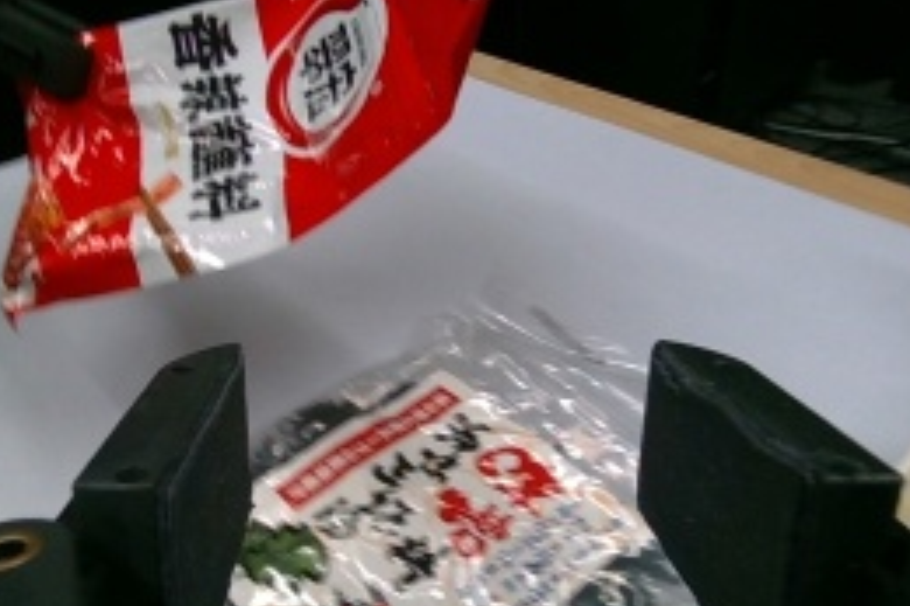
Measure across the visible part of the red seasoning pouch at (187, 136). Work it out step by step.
Actual size ≈ 18.5 cm
Endpoints: (22, 210), (483, 7)
Size in the image = √((483 − 22)² + (210 − 7)²) = 504 px
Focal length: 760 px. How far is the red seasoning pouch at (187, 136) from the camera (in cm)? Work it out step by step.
Distance = focal length × actual size ÷ size in the image = 760 × 18.5 ÷ 504 = 27.9 cm
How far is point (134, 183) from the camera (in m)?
0.29
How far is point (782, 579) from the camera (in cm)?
7.0
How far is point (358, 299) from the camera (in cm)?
38.7
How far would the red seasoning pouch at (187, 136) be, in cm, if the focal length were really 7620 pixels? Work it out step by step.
Distance = focal length × actual size ÷ size in the image = 7620 × 18.5 ÷ 504 = 279.7 cm
